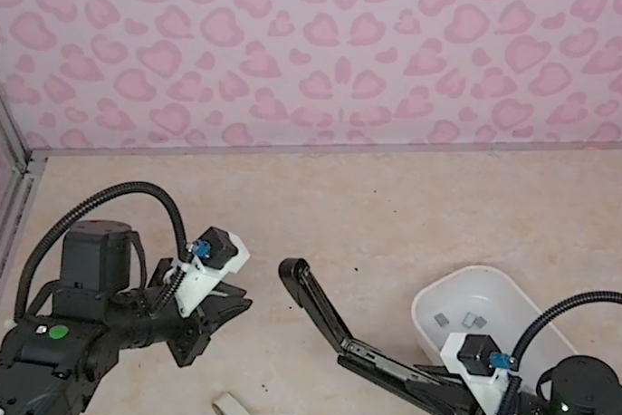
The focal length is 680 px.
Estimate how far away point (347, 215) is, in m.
1.138
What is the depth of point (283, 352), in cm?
97.5
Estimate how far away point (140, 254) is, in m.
0.642
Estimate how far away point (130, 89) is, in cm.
116.8
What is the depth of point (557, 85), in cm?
116.8
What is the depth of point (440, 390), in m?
0.715
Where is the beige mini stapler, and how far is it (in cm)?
(226, 406), 89.6 cm
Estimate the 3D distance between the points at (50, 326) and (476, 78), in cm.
83.4
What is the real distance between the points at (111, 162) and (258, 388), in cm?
52.4
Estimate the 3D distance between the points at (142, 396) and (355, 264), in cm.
37.6
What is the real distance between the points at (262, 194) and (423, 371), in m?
0.515
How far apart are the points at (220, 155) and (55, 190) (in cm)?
29.4
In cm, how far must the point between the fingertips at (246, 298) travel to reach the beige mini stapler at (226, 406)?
20.2
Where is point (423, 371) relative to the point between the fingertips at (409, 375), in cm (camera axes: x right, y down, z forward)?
1.4, -0.6, -1.0
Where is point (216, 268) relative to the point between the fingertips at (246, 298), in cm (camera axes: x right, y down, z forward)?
-2.0, -4.4, -10.6
